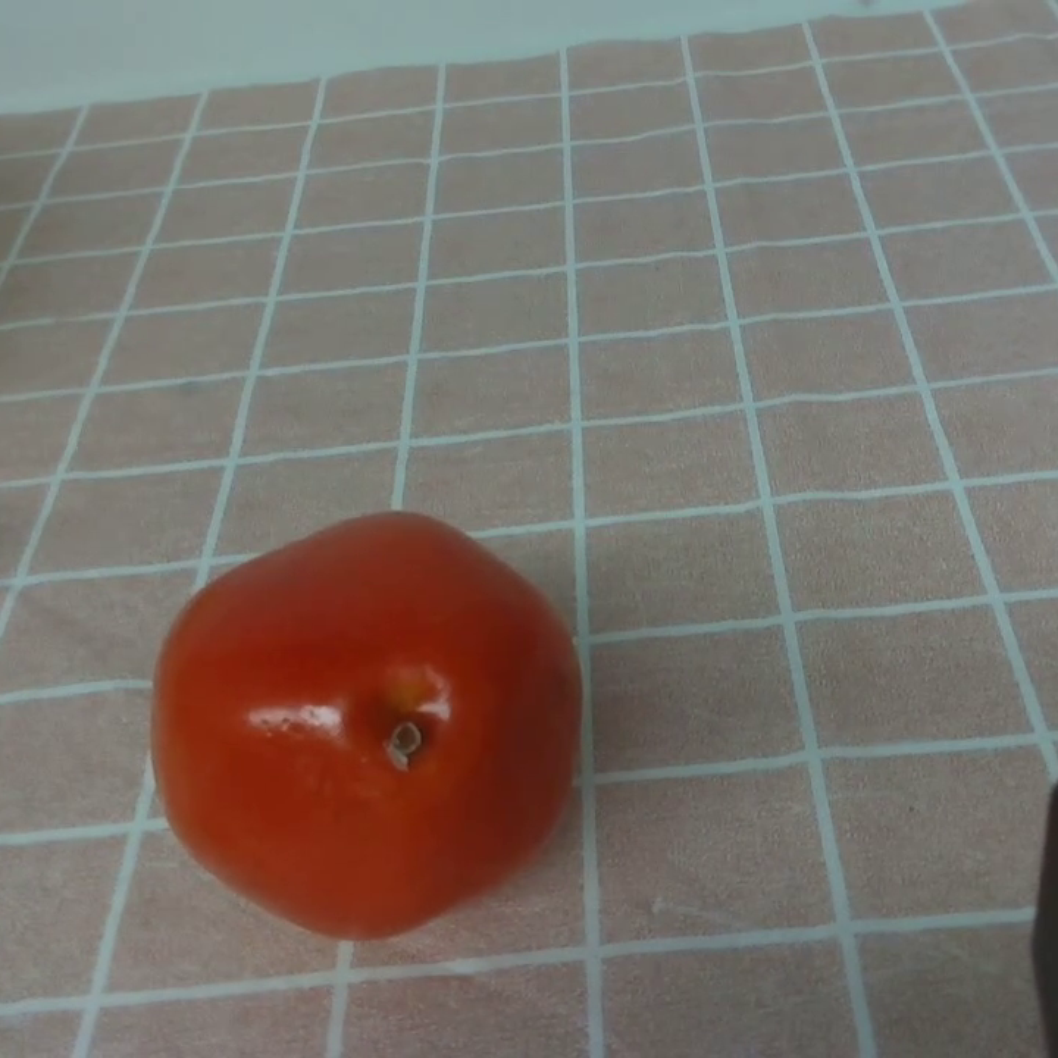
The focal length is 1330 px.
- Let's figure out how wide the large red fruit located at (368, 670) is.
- 7.8 cm
